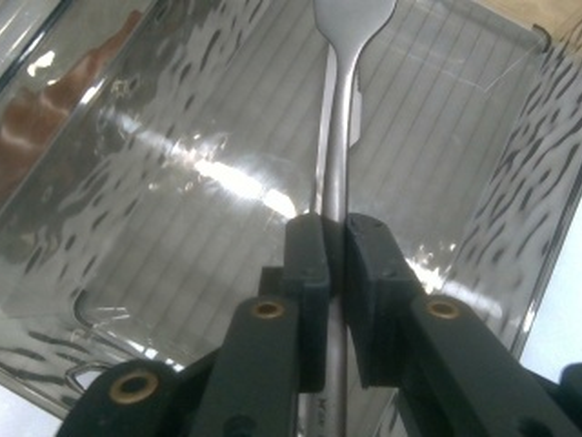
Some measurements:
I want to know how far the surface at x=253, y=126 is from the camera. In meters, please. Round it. 0.20 m
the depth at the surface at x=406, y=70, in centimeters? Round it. 21 cm
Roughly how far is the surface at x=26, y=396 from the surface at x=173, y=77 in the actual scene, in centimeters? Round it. 12 cm
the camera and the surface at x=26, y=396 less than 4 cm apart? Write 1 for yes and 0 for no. 0
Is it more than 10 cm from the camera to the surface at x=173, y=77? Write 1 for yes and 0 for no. 1
